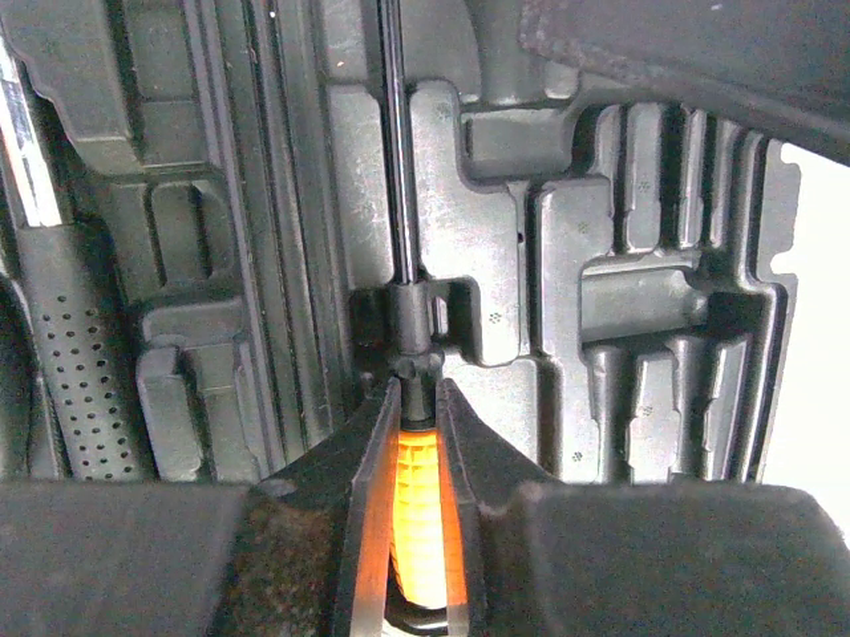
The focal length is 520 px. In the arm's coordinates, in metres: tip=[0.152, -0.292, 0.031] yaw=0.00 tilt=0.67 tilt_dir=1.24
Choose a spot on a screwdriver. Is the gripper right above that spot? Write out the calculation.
Screwdriver: pixel (72, 295)
Going straight down, the gripper lands at: (415, 389)
Gap right in the image ≈ -0.086 m
Gap up in the image ≈ 0.030 m
Image right, in the arm's axes = (cos(yaw), sin(yaw)) = (cos(0.00), sin(0.00)) = (1.000, 0.000)
Image up, in the arm's axes = (-sin(yaw), cos(yaw)) = (0.000, 1.000)
Move = gap right × image right + gap up × image up = -0.086 × (1.000, 0.000) + 0.030 × (0.000, 1.000) = (-0.086, 0.030) m
New position = tip + move = (0.152, -0.292) + (-0.086, 0.030) = (0.066, -0.262) m
Length of the move = √((-0.086)² + 0.030²) = 0.091 m
Lined up (within 0.02 m)? 0.091 ≥ 0.02, so no
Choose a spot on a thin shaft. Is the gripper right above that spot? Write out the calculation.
Thin shaft: pixel (396, 113)
Going straight down, the gripper lands at: (415, 389)
Gap right in the image ≈ -0.004 m
Gap up in the image ≈ 0.074 m
Image right, in the arm's axes = (cos(yaw), sin(yaw)) = (cos(0.00), sin(0.00)) = (1.000, 0.000)
Image up, in the arm's axes = (-sin(yaw), cos(yaw)) = (0.000, 1.000)
Move = gap right × image right + gap up × image up = -0.004 × (1.000, 0.000) + 0.074 × (0.000, 1.000) = (-0.004, 0.074) m
New position = tip + move = (0.152, -0.292) + (-0.004, 0.074) = (0.148, -0.218) m
Length of the move = √((-0.004)² + 0.074²) = 0.074 m
Lined up (within 0.02 m)? 0.074 ≥ 0.02, so no
